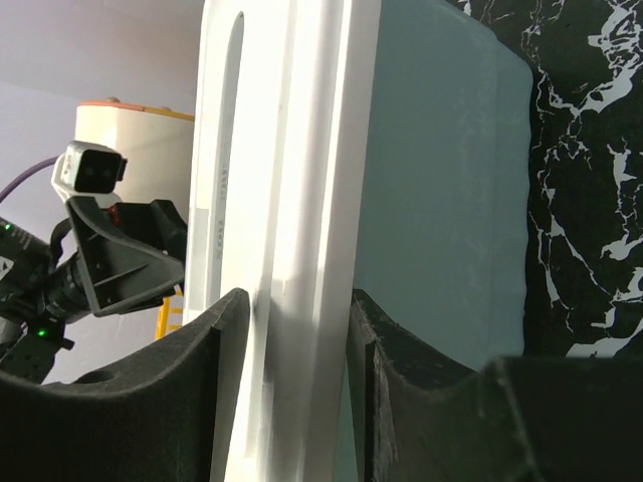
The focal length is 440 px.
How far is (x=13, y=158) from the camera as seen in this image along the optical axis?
84.9 cm

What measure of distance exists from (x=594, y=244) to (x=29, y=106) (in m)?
1.00

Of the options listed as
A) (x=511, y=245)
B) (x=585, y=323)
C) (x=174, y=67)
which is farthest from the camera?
(x=174, y=67)

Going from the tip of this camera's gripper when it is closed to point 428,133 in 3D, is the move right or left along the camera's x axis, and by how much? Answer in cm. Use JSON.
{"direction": "right", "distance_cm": 5.6}

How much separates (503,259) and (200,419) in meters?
0.19

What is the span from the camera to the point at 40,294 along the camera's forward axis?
40.4cm

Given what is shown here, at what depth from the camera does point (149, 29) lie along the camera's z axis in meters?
0.58

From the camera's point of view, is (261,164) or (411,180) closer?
(261,164)

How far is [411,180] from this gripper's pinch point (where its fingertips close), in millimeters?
74

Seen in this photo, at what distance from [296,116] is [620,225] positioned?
0.559 ft

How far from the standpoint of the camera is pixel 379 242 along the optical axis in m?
0.17

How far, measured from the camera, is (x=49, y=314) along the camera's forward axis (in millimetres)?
412

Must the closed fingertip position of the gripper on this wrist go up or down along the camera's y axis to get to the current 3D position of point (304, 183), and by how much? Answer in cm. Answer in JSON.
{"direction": "up", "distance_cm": 3.5}

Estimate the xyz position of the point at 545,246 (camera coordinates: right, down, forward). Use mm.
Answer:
(122, 3, 237)

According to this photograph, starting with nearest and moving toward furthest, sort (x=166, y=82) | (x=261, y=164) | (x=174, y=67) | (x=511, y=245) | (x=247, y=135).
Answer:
(x=261, y=164)
(x=247, y=135)
(x=511, y=245)
(x=174, y=67)
(x=166, y=82)

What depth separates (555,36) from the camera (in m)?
0.24

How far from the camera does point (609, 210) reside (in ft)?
0.69

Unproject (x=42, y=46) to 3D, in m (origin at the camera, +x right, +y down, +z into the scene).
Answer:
(-0.433, -0.302, 0.667)

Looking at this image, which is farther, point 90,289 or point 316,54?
point 90,289

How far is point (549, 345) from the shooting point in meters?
0.23

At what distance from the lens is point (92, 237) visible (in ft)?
1.14

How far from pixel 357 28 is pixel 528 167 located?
171 mm

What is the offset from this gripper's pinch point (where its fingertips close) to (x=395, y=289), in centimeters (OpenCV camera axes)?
(4.0, 0.1, 3.1)

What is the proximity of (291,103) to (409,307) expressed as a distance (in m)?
0.10

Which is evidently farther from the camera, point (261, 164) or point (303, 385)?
point (261, 164)

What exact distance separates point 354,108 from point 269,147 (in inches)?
1.32

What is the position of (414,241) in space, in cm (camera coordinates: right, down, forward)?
(3.9, 0.0, 18.6)
